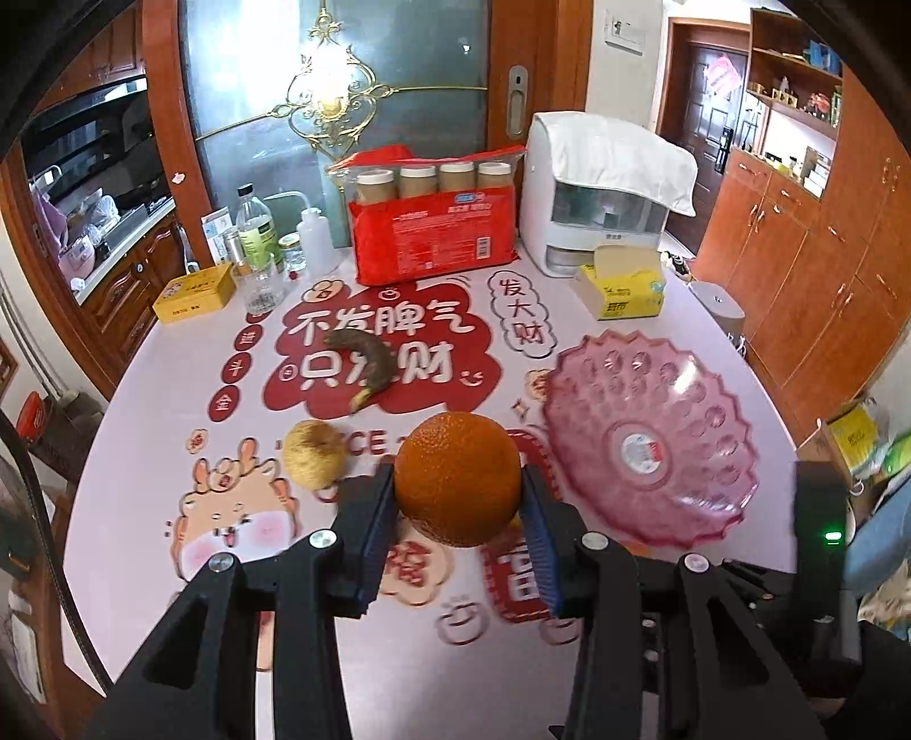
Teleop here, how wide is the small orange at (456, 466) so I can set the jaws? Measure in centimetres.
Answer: 3.9 cm
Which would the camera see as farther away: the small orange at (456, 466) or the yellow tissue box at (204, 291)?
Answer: the yellow tissue box
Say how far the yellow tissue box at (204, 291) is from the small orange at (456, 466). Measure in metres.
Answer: 0.668 m
